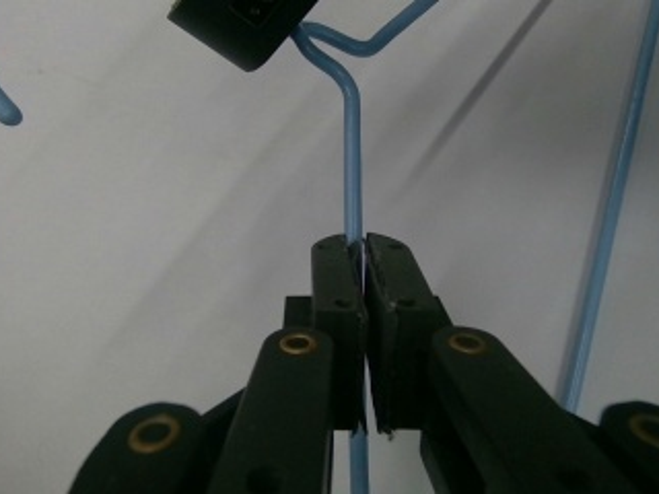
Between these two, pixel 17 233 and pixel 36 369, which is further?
pixel 17 233

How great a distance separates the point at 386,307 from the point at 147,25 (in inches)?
9.15

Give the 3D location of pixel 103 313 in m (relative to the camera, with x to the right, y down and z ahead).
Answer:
(-0.094, 0.028, 0.181)

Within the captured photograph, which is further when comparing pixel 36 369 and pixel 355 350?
pixel 36 369

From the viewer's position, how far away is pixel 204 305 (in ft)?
0.567

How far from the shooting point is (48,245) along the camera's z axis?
7.86 inches

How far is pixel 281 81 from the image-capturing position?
20.3cm

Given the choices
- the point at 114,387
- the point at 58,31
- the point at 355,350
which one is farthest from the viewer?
the point at 58,31

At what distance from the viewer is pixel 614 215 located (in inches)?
5.98

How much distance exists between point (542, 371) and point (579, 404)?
0.013 m

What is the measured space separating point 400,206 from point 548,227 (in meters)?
0.051

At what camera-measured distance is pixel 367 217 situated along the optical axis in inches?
6.74

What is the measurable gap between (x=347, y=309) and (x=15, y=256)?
0.195 meters

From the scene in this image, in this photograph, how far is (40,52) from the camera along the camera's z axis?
0.820 ft

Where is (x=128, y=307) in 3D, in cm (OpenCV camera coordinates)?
(-8.3, 2.5, 18.0)

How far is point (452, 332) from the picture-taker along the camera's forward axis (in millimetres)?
74

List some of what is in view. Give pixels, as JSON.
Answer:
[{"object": "blue wire hanger", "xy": [351, 155]}]

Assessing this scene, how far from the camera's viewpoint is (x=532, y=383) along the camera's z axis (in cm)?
6.3
